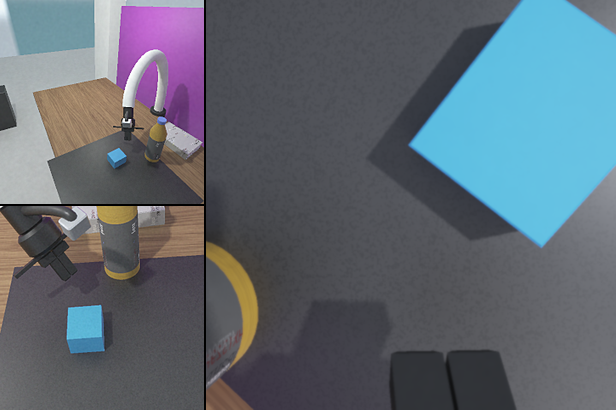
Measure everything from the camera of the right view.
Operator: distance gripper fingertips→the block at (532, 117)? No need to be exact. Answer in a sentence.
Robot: The gap is 3 inches.
